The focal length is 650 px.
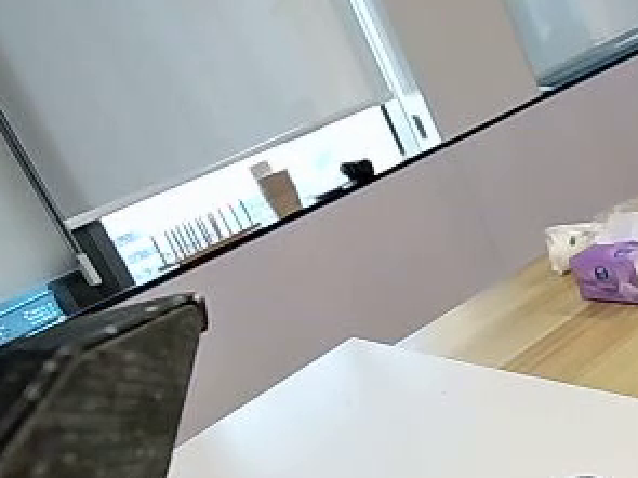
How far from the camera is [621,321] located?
0.710 meters

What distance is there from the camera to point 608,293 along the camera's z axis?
30.43 inches

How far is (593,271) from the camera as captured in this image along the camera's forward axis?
788 millimetres

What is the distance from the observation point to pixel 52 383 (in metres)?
0.069

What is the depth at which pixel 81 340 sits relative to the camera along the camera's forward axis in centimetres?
7.5

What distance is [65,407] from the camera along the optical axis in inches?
2.75

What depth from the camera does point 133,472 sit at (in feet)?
0.261
